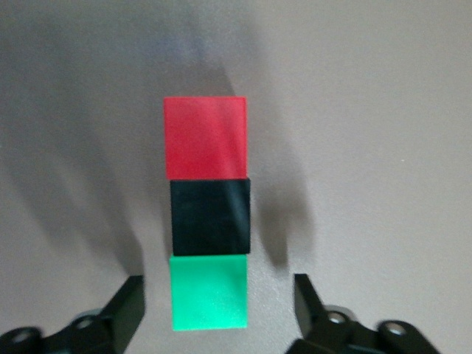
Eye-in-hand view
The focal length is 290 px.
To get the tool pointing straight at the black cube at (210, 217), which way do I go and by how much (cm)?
The planar move that aligns the end effector with the black cube at (210, 217) is 0.2 centimetres to the left and 4.6 centimetres up.

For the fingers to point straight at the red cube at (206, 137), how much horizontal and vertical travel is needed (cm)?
The planar move that aligns the end effector with the red cube at (206, 137) is 0.3 centimetres to the left and 8.1 centimetres up.

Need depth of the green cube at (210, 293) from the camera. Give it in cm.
The camera is separated from the green cube at (210, 293) by 13.2 centimetres.

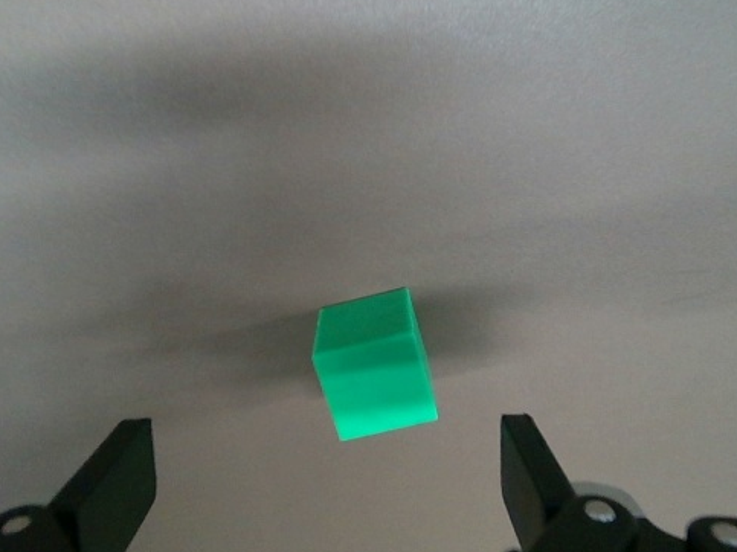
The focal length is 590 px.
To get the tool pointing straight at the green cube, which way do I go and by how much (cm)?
The planar move that aligns the end effector with the green cube is 1.3 centimetres to the right and 0.7 centimetres up.

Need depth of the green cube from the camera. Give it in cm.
The camera is separated from the green cube by 19.1 centimetres.

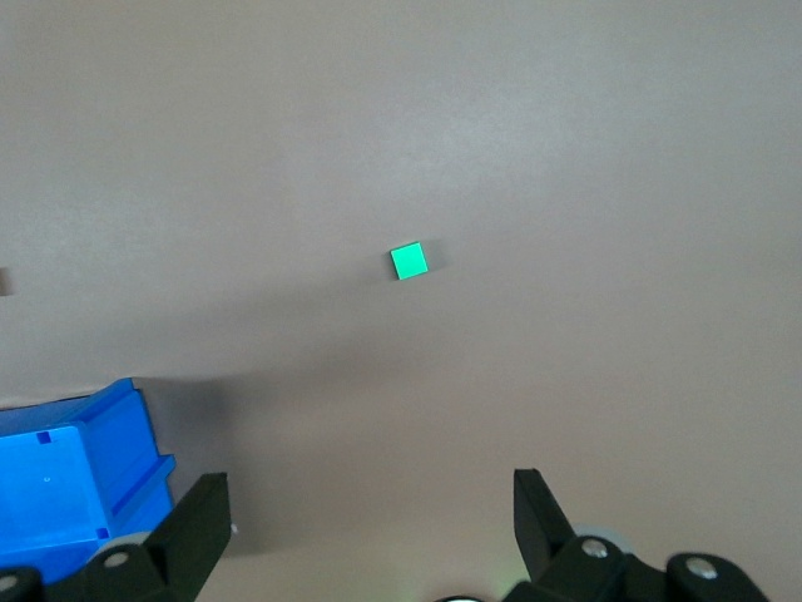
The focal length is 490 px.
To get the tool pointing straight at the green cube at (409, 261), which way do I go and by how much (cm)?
The planar move that aligns the end effector with the green cube at (409, 261) is 2.1 centimetres to the right and 6.1 centimetres up.

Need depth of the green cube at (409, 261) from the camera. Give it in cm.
The camera is separated from the green cube at (409, 261) by 56.7 centimetres.

